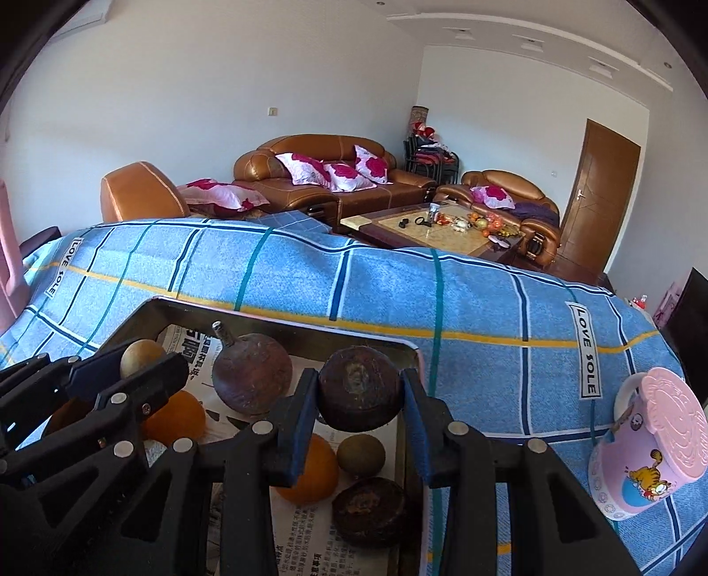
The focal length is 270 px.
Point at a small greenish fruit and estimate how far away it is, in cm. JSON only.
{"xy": [361, 453], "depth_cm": 12.0}
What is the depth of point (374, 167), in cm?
264.4
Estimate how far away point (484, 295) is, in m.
0.20
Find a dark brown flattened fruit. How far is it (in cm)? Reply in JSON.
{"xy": [359, 395], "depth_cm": 10.4}
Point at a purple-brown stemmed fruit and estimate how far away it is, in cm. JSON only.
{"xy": [252, 376], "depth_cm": 13.2}
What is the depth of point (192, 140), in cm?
161.8
